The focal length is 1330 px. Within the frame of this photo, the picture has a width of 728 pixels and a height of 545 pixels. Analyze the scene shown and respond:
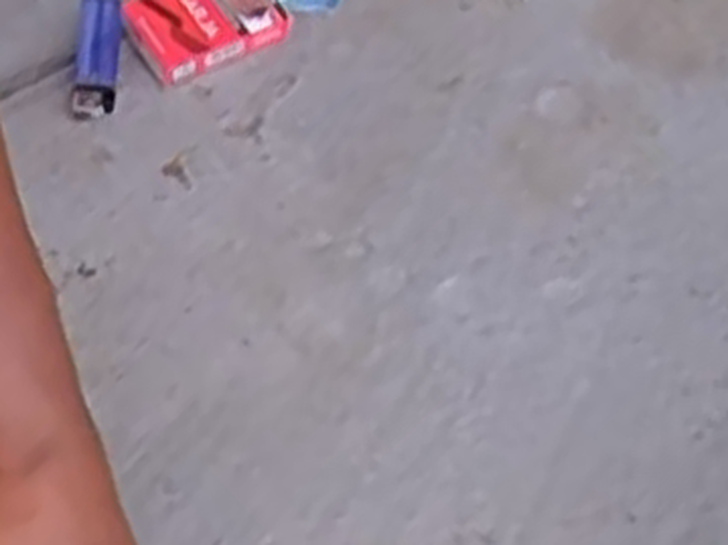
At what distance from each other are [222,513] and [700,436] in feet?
0.761

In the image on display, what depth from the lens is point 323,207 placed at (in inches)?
28.91

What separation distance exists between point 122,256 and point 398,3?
10.73 inches

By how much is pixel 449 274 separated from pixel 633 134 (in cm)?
16.2

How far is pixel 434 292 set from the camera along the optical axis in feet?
2.289

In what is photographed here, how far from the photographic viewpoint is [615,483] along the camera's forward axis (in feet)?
2.038

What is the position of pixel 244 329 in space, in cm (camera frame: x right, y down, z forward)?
(-6.1, 2.9, 67.7)

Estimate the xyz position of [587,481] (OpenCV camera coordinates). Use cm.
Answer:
(10.2, 9.5, 61.9)

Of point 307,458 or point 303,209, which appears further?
point 303,209

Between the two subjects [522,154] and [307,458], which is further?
[522,154]

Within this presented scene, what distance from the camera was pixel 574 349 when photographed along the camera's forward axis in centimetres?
67.8

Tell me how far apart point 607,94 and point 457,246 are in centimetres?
16.2

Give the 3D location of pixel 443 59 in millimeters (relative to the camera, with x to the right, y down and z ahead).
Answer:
(50, -134, 830)

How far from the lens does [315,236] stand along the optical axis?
712 mm

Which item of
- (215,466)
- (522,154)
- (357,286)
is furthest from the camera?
(522,154)

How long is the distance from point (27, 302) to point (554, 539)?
28.9cm

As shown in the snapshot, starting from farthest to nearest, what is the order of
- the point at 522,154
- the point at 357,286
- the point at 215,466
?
1. the point at 522,154
2. the point at 357,286
3. the point at 215,466

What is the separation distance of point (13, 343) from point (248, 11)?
433 mm

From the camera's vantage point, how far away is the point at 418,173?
76.0 cm

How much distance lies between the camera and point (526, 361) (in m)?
0.669

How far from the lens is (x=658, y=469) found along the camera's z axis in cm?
63.0

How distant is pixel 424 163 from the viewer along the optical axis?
765 mm

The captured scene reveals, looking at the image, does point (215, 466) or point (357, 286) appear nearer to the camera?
point (215, 466)
